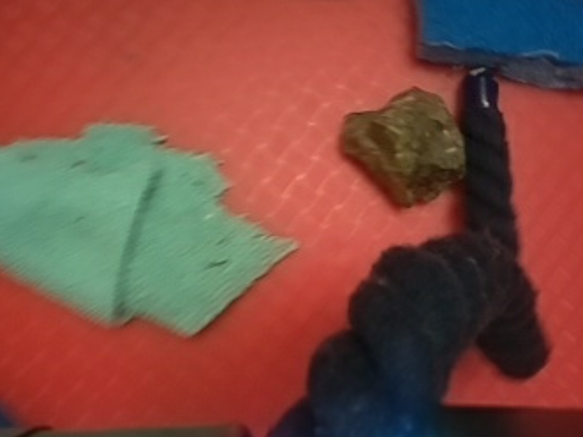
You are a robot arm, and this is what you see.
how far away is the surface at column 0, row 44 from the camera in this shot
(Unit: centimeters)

Looking through the camera, the surface at column 0, row 44 is about 19.8 cm away.

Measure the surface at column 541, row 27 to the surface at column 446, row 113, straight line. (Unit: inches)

The actual distance between the surface at column 541, row 27 and the surface at column 446, row 113 is close to 1.9 in.

